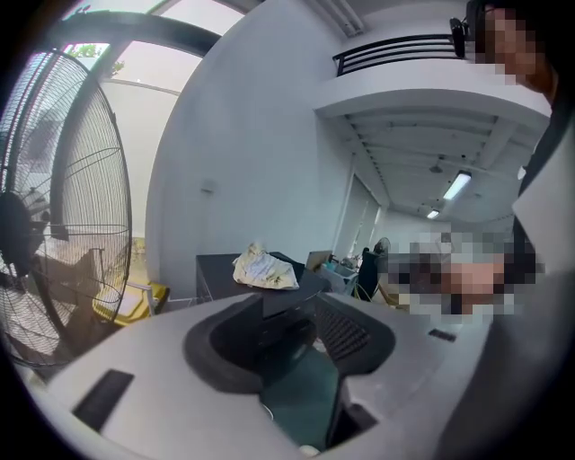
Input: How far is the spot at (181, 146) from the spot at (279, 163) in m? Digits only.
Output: 0.78
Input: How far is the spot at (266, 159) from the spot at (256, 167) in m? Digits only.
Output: 0.12
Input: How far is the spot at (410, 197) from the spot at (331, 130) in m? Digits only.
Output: 3.90
